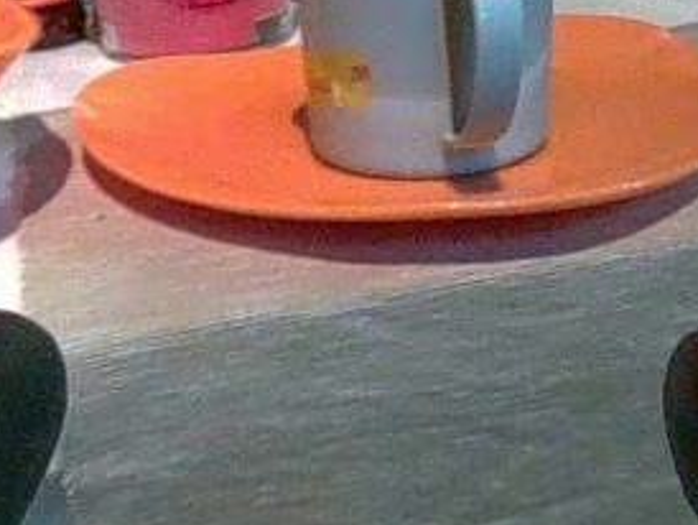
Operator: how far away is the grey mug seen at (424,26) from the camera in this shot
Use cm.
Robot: 28.7 centimetres
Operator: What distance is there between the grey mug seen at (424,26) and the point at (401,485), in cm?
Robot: 12.5 centimetres
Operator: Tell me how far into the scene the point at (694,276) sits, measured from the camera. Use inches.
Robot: 10.9 inches
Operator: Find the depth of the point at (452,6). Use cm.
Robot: 28.1 centimetres
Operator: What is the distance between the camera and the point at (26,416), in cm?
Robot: 9.5 centimetres
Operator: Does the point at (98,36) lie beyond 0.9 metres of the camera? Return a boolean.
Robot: false
